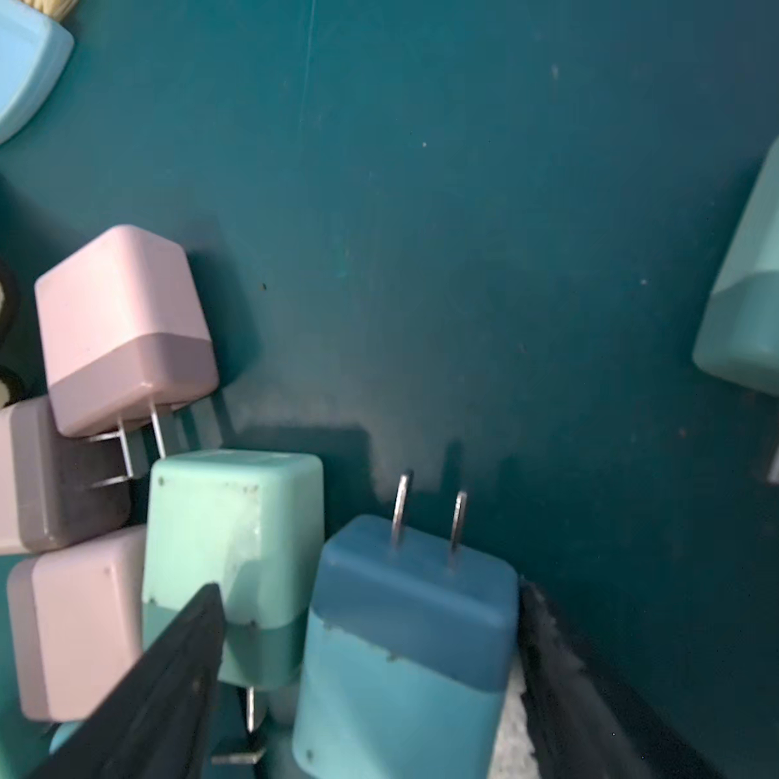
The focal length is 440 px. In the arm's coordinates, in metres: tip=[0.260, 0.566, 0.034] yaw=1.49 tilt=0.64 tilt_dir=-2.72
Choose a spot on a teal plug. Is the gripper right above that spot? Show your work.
Teal plug: at (406, 648)
Spot straight below the gripper: (382, 623)
Error right in the image: about 0.008 m
Error up in the image: about 0.002 m
Image right, in the arm's axes = (cos(yaw), sin(yaw)) = (cos(1.49), sin(1.49)) = (0.081, 0.997)
Image up, in the arm's axes = (-sin(yaw), cos(yaw)) = (-0.997, 0.081)
Move = error right * image right + error up * image up = 0.008 * (0.081, 0.997) + 0.002 * (-0.997, 0.081) = (-0.001, 0.008) m
Goal = tip + move = (0.260, 0.566) + (-0.001, 0.008) = (0.259, 0.574) m
Length of the move = sqrt((-0.001)^2 + 0.008^2) = 0.008 m
Lined up (within 0.02 m)? 0.008 < 0.02, so yes
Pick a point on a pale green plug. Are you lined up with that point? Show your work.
Pale green plug: at (232, 533)
Spot straight below the gripper: (382, 623)
Error right in the image: about -0.033 m
Error up in the image: about 0.016 m
Image right, in the arm's axes = (cos(yaw), sin(yaw)) = (cos(1.49), sin(1.49)) = (0.081, 0.997)
Image up, in the arm's axes = (-sin(yaw), cos(yaw)) = (-0.997, 0.081)
Move = error right * image right + error up * image up = -0.033 * (0.081, 0.997) + 0.016 * (-0.997, 0.081) = (-0.019, -0.032) m
Goal = tip + move = (0.260, 0.566) + (-0.019, -0.032) = (0.241, 0.534) m
Length of the move = sqrt((-0.019)^2 + (-0.032)^2) = 0.037 m
Lined up (within 0.02 m)? 0.037 >= 0.02, so no
